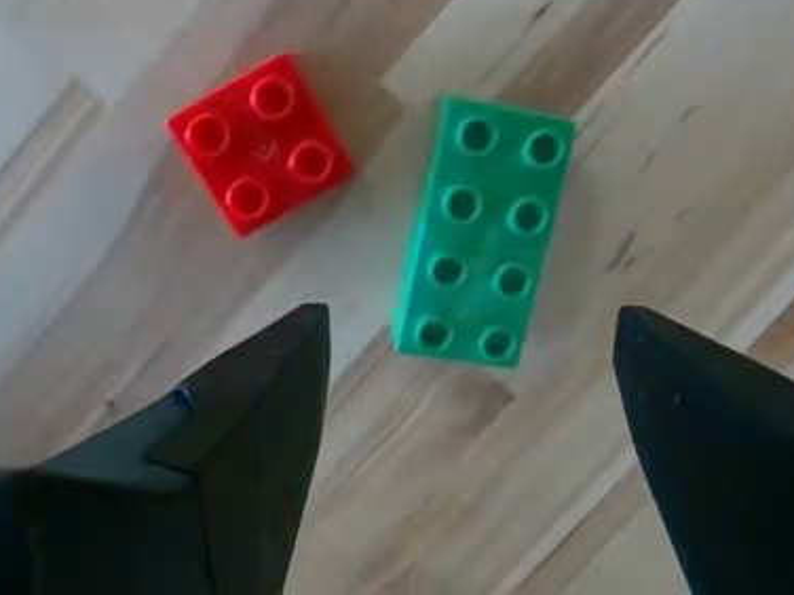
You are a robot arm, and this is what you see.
Prompt: Of right or left, which half of the picture contains the red block @ x=260, y=146?
Response: Left.

Prompt: If you stuck a marker halfway between the green block @ x=480, y=231 and the red block @ x=260, y=146, which side of the marker would the green block @ x=480, y=231 be on, left or right?
Response: Right.

